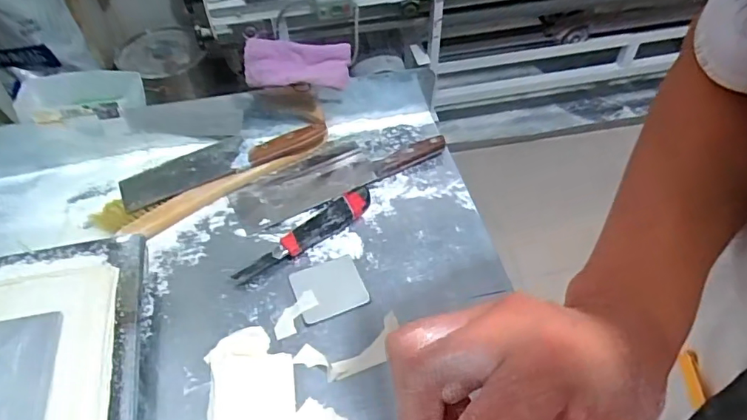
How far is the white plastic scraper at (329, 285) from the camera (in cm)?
63.6
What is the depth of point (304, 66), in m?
0.737
